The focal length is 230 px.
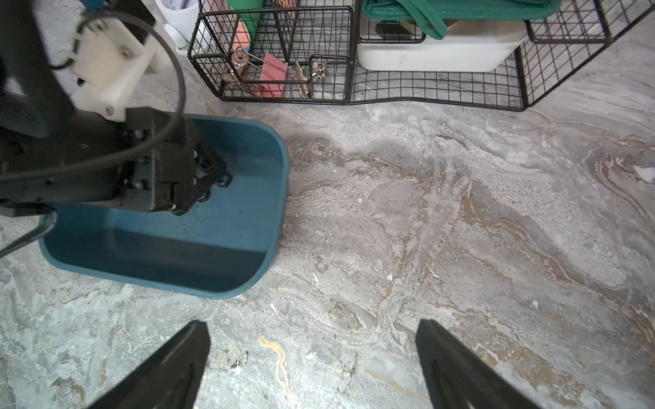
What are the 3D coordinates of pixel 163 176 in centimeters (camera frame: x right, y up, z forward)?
(-10.5, 1.6, 16.0)

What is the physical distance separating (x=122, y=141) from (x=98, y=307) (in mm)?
230

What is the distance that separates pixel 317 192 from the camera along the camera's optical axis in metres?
0.284

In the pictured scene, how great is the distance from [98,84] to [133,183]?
6.2cm

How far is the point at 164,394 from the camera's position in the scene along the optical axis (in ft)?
0.226

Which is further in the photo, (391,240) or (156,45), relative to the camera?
(391,240)

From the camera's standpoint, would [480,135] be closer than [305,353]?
No

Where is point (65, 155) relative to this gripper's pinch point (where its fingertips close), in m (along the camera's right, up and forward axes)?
(-0.135, 0.074, 0.028)

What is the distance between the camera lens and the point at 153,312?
264mm

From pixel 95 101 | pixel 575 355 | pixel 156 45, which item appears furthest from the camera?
pixel 575 355

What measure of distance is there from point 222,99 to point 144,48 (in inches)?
6.58

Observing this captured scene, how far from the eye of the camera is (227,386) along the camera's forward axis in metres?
0.238

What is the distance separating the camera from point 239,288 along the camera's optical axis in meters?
0.197

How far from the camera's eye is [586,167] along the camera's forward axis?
26.6cm

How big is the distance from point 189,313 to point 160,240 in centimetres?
9.1

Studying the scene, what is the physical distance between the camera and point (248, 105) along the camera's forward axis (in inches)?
12.83

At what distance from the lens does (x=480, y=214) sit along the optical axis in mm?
262

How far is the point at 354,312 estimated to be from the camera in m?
0.246

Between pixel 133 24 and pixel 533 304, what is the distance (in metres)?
0.414

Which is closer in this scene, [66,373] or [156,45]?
[156,45]

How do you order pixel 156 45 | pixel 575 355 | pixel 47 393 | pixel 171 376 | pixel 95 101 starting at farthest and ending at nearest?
pixel 47 393, pixel 575 355, pixel 156 45, pixel 95 101, pixel 171 376

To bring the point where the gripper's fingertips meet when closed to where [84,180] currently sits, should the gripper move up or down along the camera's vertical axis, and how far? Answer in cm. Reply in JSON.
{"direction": "up", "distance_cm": 6.3}

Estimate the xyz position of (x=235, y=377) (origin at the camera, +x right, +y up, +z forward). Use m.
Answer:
(-0.083, -0.171, 0.240)

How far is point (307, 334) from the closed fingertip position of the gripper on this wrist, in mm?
171

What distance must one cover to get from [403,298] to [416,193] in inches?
4.44

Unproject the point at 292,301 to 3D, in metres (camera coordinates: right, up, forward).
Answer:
(-0.026, -0.103, 0.254)

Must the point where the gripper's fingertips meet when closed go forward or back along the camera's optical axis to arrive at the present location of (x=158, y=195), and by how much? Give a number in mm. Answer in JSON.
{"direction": "forward", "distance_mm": 63}
